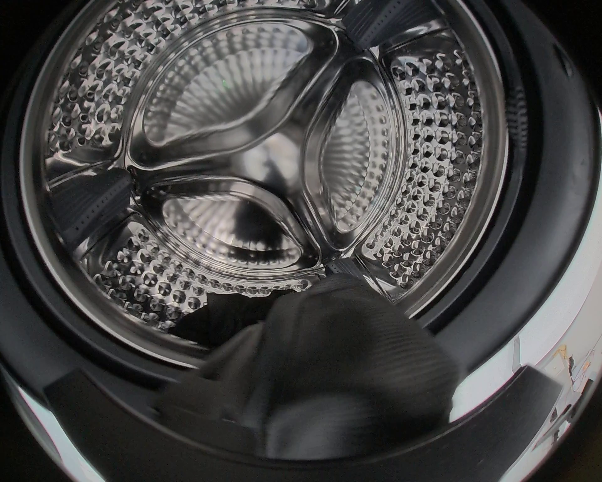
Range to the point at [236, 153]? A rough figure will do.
198 mm
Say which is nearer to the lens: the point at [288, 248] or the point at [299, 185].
the point at [299, 185]
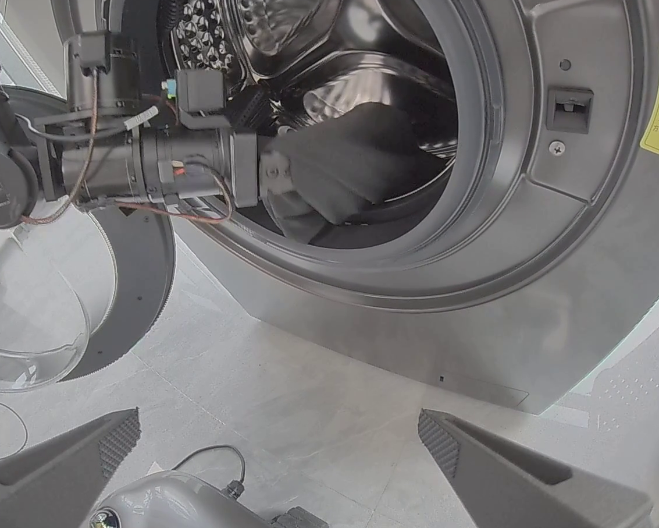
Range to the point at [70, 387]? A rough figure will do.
704 mm
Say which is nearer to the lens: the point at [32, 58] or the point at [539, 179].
the point at [539, 179]
